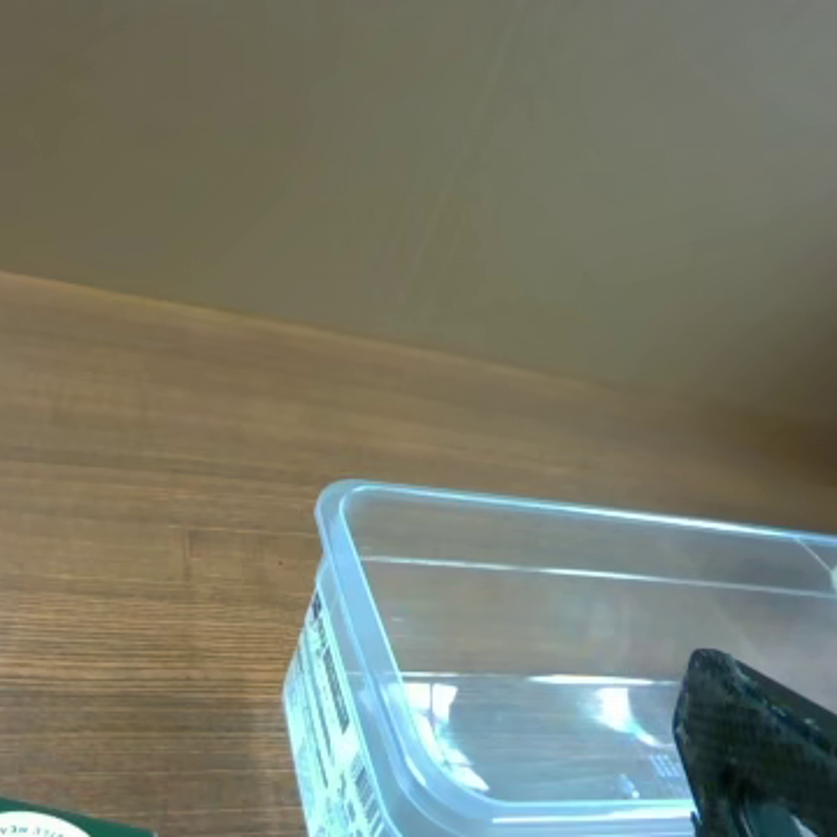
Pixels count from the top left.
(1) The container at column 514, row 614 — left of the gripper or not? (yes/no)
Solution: No
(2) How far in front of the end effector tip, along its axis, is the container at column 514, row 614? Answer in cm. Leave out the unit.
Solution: 19.5
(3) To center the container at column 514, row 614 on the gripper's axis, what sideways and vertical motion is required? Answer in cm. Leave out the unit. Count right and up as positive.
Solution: (8.9, -15.5)
